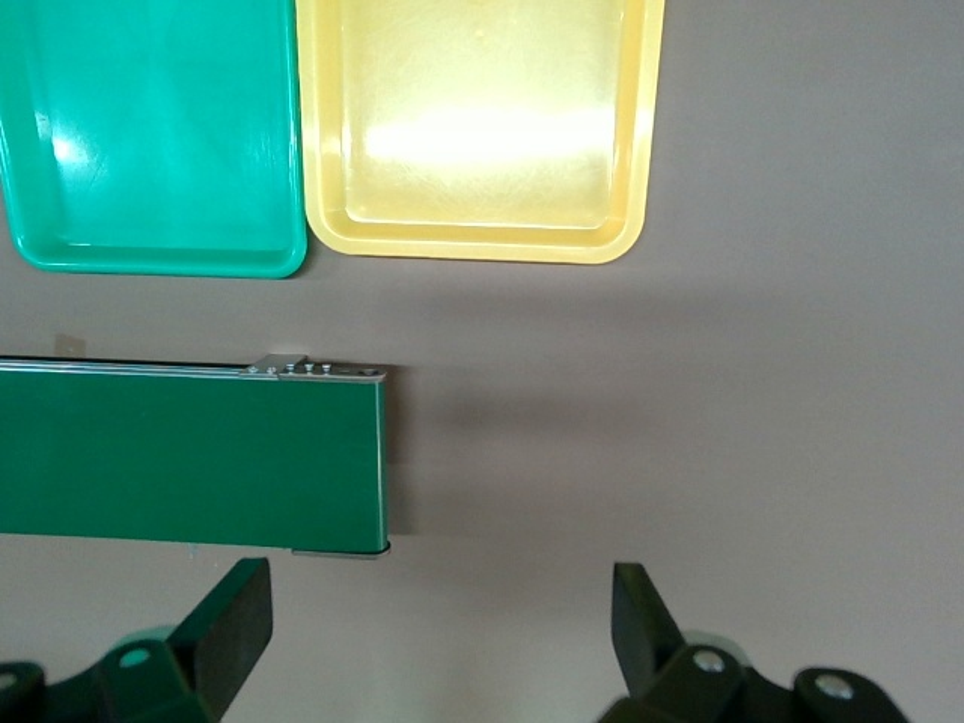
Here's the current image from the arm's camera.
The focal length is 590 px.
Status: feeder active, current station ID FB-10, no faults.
Prompt: how much left or right till im lined up with the yellow tray @ (482, 121)
Response: Around 1.1 centimeters to the right.

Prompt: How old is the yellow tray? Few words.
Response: Can't tell from a photo.

Prompt: If the end effector travels 72 centimeters straight along where it's pointed, does it stop short of the long dark-green conveyor belt @ (190, 460)? True or false?
Response: false

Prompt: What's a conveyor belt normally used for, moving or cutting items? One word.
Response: Moving

Prompt: wrist camera vertical offset from the gripper axis to the yellow tray @ (482, 121)
Response: Shift 21.5 centimeters up to line up.

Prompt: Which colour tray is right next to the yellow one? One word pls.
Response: Green

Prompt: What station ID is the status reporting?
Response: The station ID is FB-10.

Prompt: My fingers vs the long dark-green conveyor belt @ (190, 460): how far apart, left to right?
Response: Looks like 22.9 centimeters to the left.

